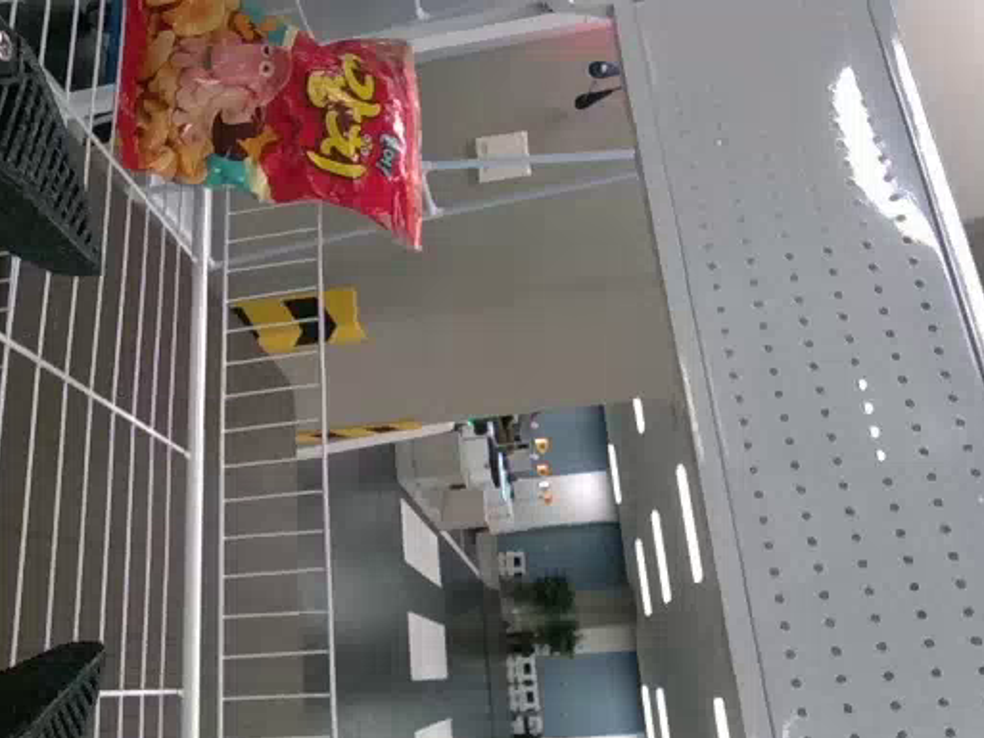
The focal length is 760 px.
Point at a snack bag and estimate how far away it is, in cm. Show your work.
Pixel: (231, 96)
Opposite edges: (121, 71), (418, 147)
Span in the image = √((418 − 121)² + (147 − 71)²) = 307 px
True span ≈ 21.3 cm
Depth = focal length × true span / span in the image = 760 × 21.3 / 307 = 52.7 cm
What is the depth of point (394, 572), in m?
5.996
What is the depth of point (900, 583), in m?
0.440
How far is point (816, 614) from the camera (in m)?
0.443
